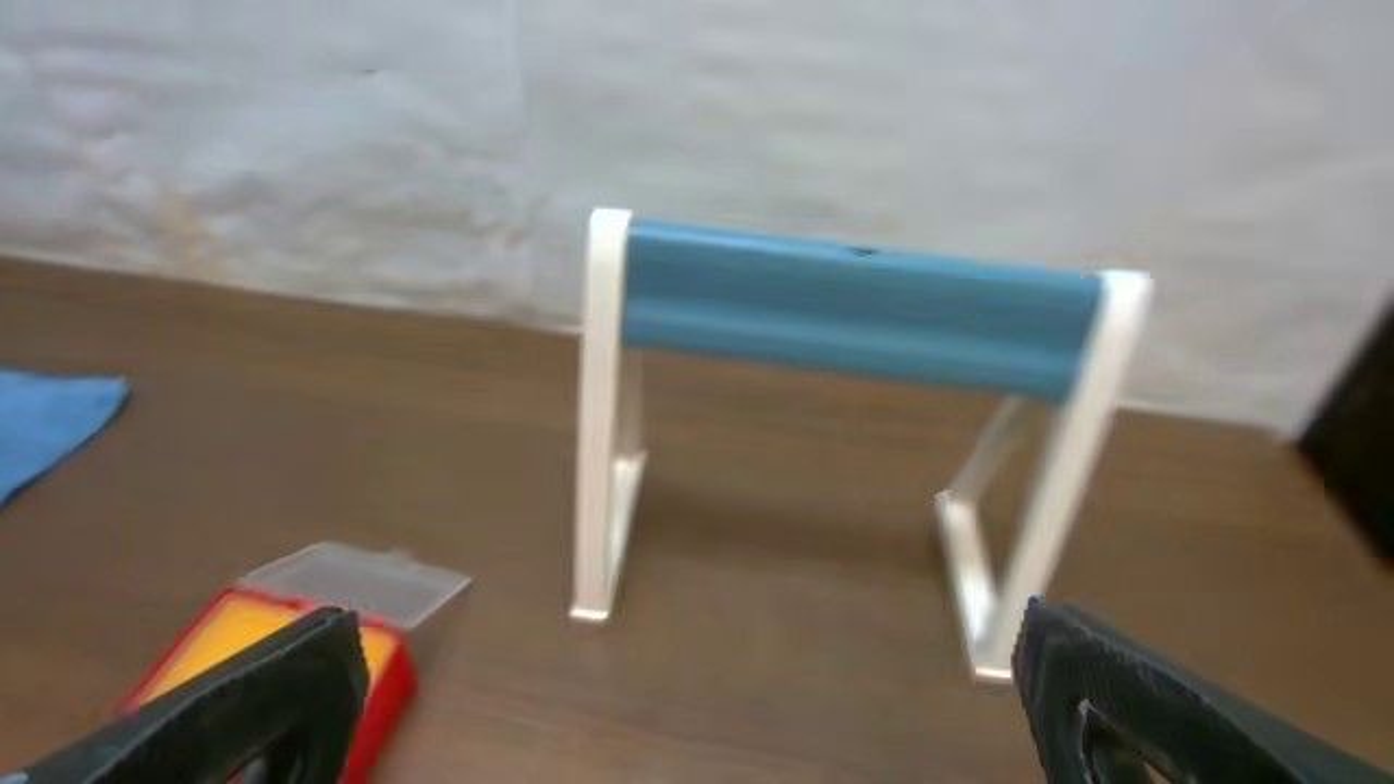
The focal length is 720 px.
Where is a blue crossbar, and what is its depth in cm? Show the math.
Pixel: (863, 312)
Opposite edges: (627, 282), (1085, 339)
Span in the image = sqrt((1085 - 627)^2 + (339 - 282)^2) = 462 px
Actual span: about 25.4 cm
Depth = focal length * actual span / span in the image = 720 * 25.4 / 462 = 39.6 cm
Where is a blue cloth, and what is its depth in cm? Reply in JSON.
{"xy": [55, 410], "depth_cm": 62.7}
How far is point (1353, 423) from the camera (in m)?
0.725
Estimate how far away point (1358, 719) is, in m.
0.491
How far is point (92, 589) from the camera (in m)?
0.504
